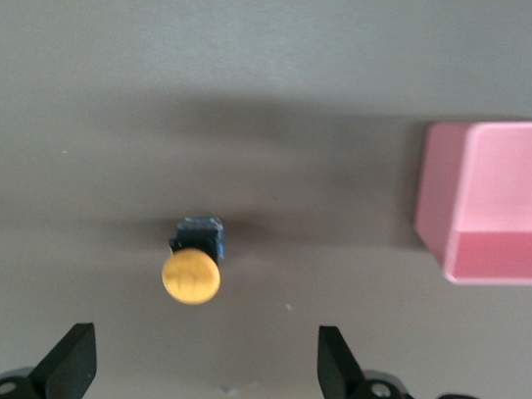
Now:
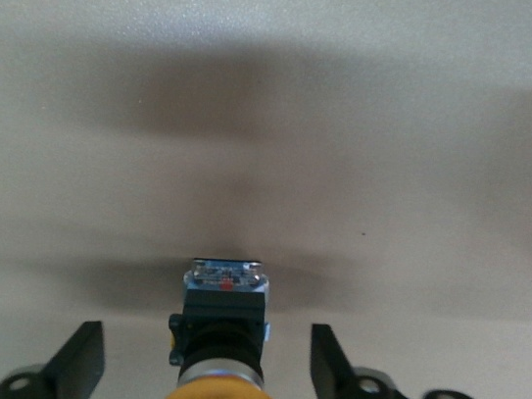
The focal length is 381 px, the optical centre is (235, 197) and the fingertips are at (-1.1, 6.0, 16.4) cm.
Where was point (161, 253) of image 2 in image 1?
[164, 214]
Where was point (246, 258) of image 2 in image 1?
[211, 215]
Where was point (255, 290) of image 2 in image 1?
[214, 229]
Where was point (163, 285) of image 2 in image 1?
[165, 233]
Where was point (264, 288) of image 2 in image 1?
[219, 228]
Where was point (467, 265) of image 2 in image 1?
[340, 214]
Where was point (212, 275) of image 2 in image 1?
[192, 224]
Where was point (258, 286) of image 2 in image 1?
[216, 227]
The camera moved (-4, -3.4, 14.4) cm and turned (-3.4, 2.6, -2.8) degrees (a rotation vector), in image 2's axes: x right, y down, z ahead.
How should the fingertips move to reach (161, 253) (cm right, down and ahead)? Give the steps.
In image 1: (164, 214)
Lens distortion: small
Corrected for the turn = (164, 214) rotated by (3.4, -2.6, 2.8) degrees = (146, 187)
Shift in y = 187 − 253 = -66 px
Pixels from centre = 187 − 197 = -10 px
Depth = (focal length × move down − pixels from centre × move ahead) ÷ shift = (381 × (-3.4) − (-10) × 14.4) ÷ (-66) = (-1295.4 − (-144)) ÷ (-66) = -1151.4 ÷ (-66) = 17.4 cm
Right of the camera = (x − centre x) × depth ÷ focal length = (161 − 235) × 17.4 ÷ 381 = -3.4 cm
Down from the camera = (y − centre y) × depth ÷ focal length = (253 − 197) × 17.4 ÷ 381 = 2.6 cm
From the fingertips = (right, down, depth) − fingertips = (-3.4, 2.6, 17.4) − (-1.1, 6.0, 16.4) = (-2.3, -3.4, 1.0) cm
If I closed now, would that point be between the fingertips? no
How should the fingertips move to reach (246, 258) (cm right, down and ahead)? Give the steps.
In image 1: (211, 215)
Lens distortion: small
Corrected for the turn = (211, 215) rotated by (3.4, -2.6, 2.8) degrees = (193, 191)
Shift in y = 191 − 258 = -67 px
Pixels from centre = 191 − 197 = -6 px
Depth = (focal length × move down − pixels from centre × move ahead) ÷ shift = (381 × (-3.4) − (-6) × 14.4) ÷ (-67) = (-1295.4 − (-86.4)) ÷ (-67) = -1209 ÷ (-67) = 18.0 cm
Right of the camera = (x − centre x) × depth ÷ focal length = (246 − 235) × 18.0 ÷ 381 = 0.5 cm
Down from the camera = (y − centre y) × depth ÷ focal length = (258 − 197) × 18.0 ÷ 381 = 2.9 cm
From the fingertips = (right, down, depth) − fingertips = (0.5, 2.9, 18.0) − (-1.1, 6.0, 16.4) = (1.6, -3.1, 1.6) cm
If I closed now, would that point be between the fingertips? no
